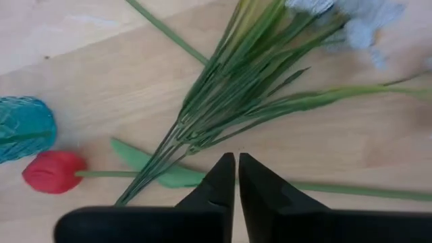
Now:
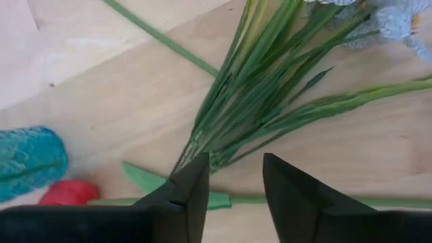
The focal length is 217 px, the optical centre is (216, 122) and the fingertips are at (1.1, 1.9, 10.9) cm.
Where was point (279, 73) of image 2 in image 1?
[261, 68]
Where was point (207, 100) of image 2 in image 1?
[196, 85]
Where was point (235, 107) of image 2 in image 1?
[220, 94]
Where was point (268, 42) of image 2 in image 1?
[254, 39]
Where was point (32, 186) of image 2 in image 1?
[21, 153]
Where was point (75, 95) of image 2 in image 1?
[70, 70]
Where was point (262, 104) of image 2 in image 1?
[244, 94]
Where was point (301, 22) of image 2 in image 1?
[286, 24]
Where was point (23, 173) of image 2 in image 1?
[14, 139]
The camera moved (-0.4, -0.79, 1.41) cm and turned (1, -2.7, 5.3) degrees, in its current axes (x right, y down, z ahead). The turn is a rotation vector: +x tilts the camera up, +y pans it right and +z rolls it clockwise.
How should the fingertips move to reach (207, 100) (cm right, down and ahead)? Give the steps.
In image 1: (196, 85)
Lens distortion: small
Corrected for the turn = (196, 85) rotated by (-1, 2.7, -5.3) degrees = (203, 91)
Disparity in y = 91 - 100 = -9 px, too small to triangulate
Depth by eye ≈ 14.4 cm
Right of the camera = (x - centre x) × depth / focal length = (207 - 216) × 14.4 / 217 = -0.6 cm
Down from the camera = (y - centre y) × depth / focal length = (100 - 122) × 14.4 / 217 = -1.5 cm
From the fingertips = (right, down, depth) - fingertips = (-0.6, -1.5, 14.4) - (1.1, 1.9, 10.9) = (-1.7, -3.4, 3.5) cm
Between the fingers? no
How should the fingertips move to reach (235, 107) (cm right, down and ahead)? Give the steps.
In image 1: (220, 94)
Lens distortion: small
Corrected for the turn = (220, 94) rotated by (-1, 2.7, -5.3) degrees = (228, 97)
Disparity in y = 97 - 107 = -10 px
Pixels from centre = 97 - 122 = -25 px
Depth = (focal length × move down - pixels from centre × move ahead) / disparity = (217 × (-0.79) - (-25) × 1.41) / (-10) = (-171.43 - (-35.25)) / (-10) = -136.18 / (-10) = 13.6 cm
Right of the camera = (x - centre x) × depth / focal length = (235 - 216) × 13.6 / 217 = 1.2 cm
Down from the camera = (y - centre y) × depth / focal length = (107 - 122) × 13.6 / 217 = -0.9 cm
From the fingertips = (right, down, depth) - fingertips = (1.2, -0.9, 13.6) - (1.1, 1.9, 10.9) = (0.1, -2.8, 2.7) cm
Between the fingers? no
